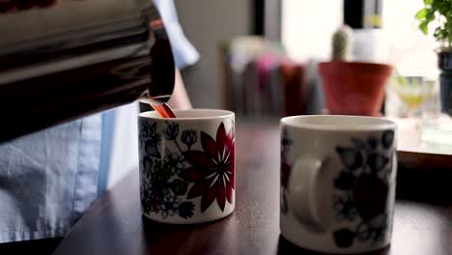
the mug handle seen at (306, 191) aperture needed (inches) ... 0.8
the terracotta flower pot seen at (353, 87) width across (inches) ... 3.8
depth of the mug handle seen at (306, 191) (inches) ... 19.5
